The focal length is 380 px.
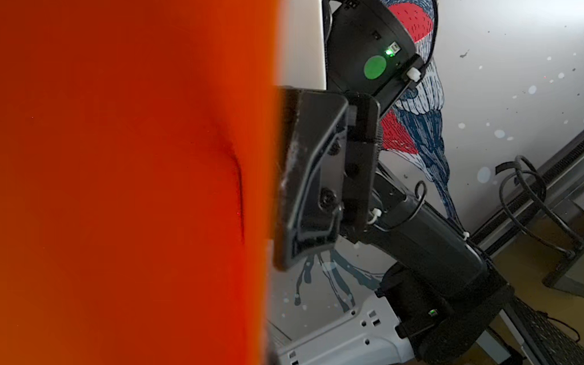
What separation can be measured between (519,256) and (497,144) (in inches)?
8.33

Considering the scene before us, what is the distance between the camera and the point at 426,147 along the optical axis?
709mm

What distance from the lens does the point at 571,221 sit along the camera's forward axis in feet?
2.27

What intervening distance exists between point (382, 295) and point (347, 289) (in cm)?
35.4

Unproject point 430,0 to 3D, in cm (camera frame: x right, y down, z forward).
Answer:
(21.9, -27.5, 61.9)

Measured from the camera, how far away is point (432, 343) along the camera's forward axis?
0.45 metres

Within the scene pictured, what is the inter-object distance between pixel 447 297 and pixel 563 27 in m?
0.47

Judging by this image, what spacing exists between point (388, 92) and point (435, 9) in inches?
18.33

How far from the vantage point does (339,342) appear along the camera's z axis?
0.49m

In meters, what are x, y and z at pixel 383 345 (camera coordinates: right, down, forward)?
(0.096, 0.165, 0.474)

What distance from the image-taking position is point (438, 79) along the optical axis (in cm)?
66.4

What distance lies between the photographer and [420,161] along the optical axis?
72.0 centimetres

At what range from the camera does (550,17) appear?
0.62 meters

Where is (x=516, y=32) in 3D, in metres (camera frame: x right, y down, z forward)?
(0.349, -0.224, 0.631)

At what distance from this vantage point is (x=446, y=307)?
43.1 centimetres

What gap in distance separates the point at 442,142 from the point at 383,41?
1.677ft

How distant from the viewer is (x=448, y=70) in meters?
0.66
